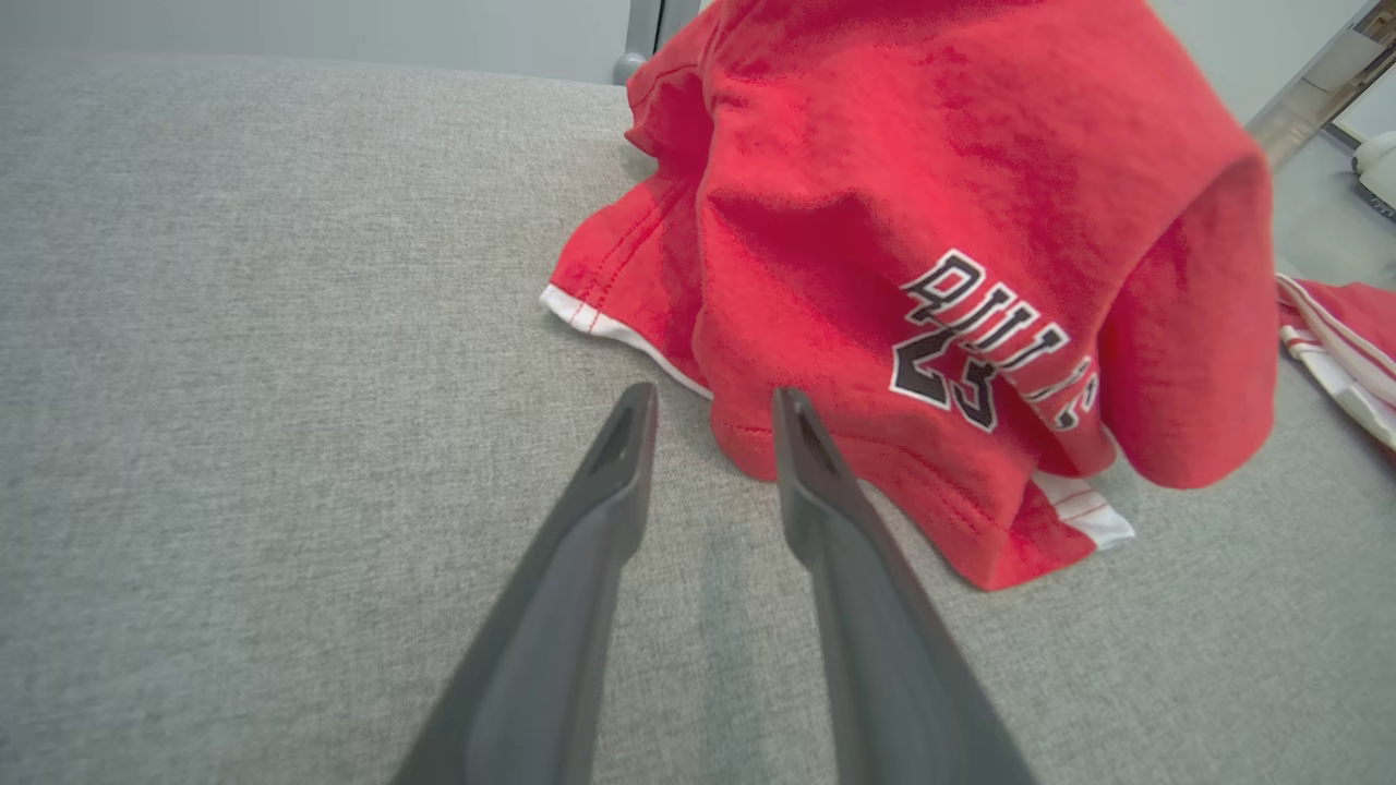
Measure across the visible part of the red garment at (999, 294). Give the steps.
Real span: about 16.7 cm
Endpoints: (545, 294), (1273, 294)
Apparent span = 1273 - 545 = 728 px
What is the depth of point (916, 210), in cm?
10.7
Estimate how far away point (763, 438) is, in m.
0.137
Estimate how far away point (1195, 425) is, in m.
0.111
